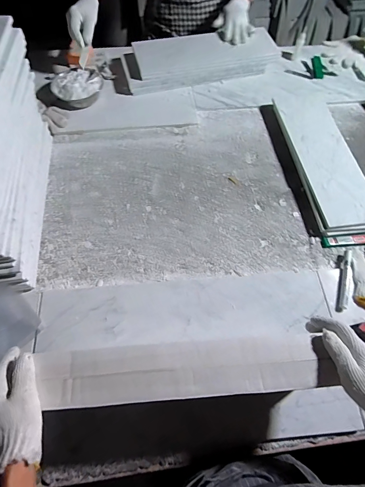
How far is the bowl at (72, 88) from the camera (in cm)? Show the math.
Edges: (49, 86), (102, 86)
True span ≈ 16.1 cm
Span in the image = 102 − 49 = 53 px
Focal length ≈ 280 px
Depth = focal length × true span ÷ span in the image = 280 × 16.1 ÷ 53 = 85.1 cm
